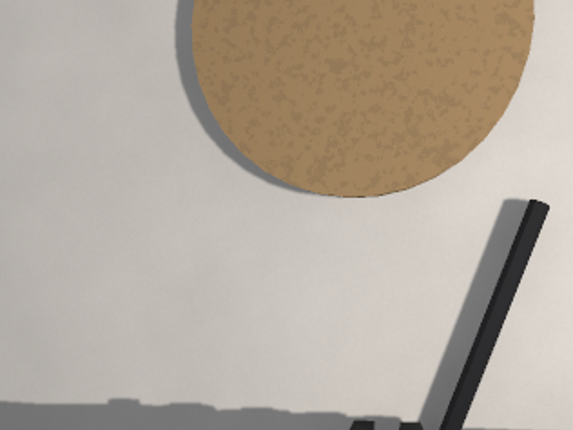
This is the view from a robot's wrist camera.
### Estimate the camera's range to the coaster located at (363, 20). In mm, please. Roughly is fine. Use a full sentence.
The coaster located at (363, 20) is at a depth of 157 millimeters.

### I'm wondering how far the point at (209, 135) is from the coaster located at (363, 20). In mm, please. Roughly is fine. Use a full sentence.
Between the coaster located at (363, 20) and the point at (209, 135), the distance is 56 millimeters.

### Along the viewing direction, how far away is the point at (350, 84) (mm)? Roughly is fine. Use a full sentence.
From where the picture was taken, the point at (350, 84) is about 157 millimeters away.

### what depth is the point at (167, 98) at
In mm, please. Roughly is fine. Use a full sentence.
The camera sees the point at (167, 98) at a depth of 180 millimeters.

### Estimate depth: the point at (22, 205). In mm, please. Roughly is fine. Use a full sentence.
The estimated depth of the point at (22, 205) from the camera is 195 millimeters.

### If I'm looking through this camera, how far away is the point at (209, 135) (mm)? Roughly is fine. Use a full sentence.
The estimated depth of the point at (209, 135) from the camera is 175 millimeters.

